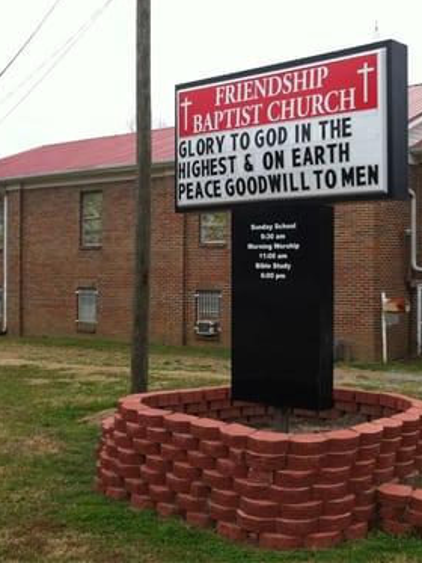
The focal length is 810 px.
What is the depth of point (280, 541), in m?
5.117
